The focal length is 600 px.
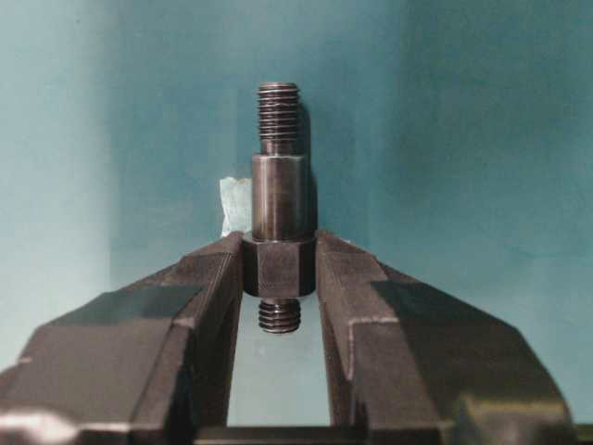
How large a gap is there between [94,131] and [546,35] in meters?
0.124

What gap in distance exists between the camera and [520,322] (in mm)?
185

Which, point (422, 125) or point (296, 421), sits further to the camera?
point (296, 421)

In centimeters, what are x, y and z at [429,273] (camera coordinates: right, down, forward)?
(4.1, 1.2, 17.9)

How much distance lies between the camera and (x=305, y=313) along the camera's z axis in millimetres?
180

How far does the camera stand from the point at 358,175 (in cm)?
16.9

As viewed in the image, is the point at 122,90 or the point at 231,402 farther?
the point at 231,402

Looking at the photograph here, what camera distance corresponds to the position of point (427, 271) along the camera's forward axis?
17.9 centimetres

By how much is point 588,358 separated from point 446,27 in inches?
4.41

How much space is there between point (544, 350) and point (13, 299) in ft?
0.530

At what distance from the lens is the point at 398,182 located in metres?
0.170

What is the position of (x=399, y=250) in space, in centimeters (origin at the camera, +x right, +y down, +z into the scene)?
(3.1, 0.6, 17.6)

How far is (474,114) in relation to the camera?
166 millimetres

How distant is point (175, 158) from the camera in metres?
0.166

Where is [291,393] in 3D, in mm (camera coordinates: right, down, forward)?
(0, 51, 188)

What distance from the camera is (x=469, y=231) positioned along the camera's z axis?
17.5 centimetres

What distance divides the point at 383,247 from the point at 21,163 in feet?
0.341

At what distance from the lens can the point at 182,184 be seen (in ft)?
0.551

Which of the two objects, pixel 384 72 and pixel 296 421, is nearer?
pixel 384 72

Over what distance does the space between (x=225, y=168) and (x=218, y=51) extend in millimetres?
31

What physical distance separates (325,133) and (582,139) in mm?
72
